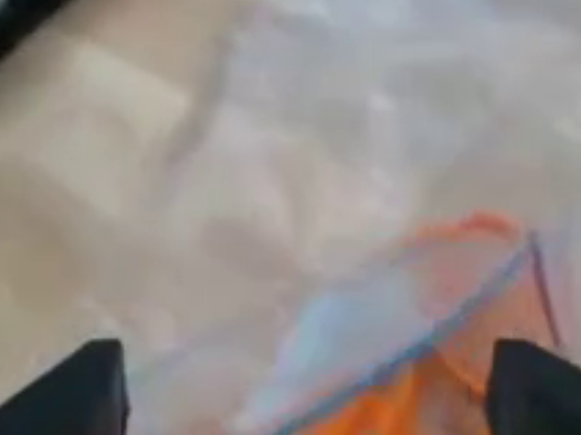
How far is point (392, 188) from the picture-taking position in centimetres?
23.9

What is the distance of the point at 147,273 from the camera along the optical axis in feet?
0.845

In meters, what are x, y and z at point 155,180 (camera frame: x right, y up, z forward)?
(-0.043, 0.012, 0.283)

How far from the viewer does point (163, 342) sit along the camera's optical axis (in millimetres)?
237

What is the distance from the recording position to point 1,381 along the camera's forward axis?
0.254 metres

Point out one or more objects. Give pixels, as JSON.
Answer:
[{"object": "clear zip bag", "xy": [474, 150]}]

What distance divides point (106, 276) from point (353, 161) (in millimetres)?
81

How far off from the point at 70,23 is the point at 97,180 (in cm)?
11.1

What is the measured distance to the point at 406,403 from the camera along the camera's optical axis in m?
0.196

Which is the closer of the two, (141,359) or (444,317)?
(444,317)

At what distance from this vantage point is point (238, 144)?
0.909ft

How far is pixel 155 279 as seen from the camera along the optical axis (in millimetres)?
254

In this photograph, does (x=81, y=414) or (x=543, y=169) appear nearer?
(x=81, y=414)

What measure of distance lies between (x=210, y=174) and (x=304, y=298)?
6.4 cm

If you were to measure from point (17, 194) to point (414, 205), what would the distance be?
5.97 inches

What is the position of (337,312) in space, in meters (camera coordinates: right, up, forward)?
(0.011, -0.023, 0.220)

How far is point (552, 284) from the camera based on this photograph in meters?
0.200
